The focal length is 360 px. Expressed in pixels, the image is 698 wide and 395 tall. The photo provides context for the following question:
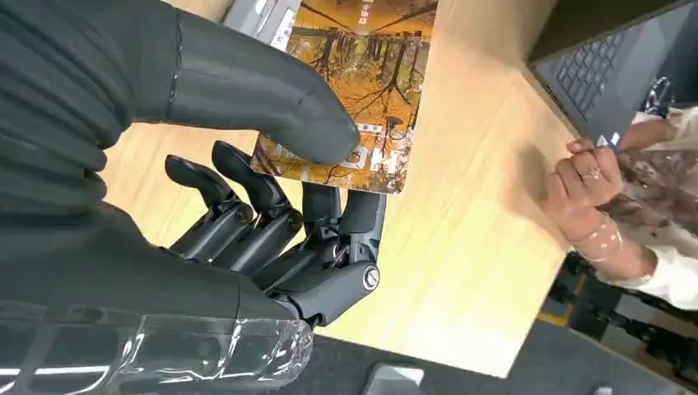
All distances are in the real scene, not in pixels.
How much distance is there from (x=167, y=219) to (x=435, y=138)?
25.5 centimetres

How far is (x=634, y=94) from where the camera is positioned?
0.519m

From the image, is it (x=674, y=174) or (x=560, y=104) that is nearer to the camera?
(x=560, y=104)

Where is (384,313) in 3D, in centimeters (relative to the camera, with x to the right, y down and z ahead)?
(3.7, 12.0, 37.8)

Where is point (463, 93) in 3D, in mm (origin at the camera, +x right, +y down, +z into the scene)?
(117, -111, 367)

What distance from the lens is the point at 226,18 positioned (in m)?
0.221

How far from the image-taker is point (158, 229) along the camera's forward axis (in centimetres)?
24.5

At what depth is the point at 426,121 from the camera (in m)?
0.350

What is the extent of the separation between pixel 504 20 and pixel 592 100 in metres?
0.191

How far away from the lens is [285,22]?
0.776ft

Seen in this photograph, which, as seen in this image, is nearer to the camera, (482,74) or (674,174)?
(482,74)

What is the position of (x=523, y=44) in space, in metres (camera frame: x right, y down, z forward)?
(0.196, -0.175, 0.397)

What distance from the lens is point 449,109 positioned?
363 mm

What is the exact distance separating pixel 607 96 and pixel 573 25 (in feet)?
0.582

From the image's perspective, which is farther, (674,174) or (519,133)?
(674,174)

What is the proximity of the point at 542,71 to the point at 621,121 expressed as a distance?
0.719 ft

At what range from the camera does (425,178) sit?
36.8cm

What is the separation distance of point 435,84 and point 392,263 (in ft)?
0.604

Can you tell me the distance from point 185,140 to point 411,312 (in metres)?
0.294

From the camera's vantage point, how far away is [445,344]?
0.447 metres

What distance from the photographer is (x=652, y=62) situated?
0.527 m
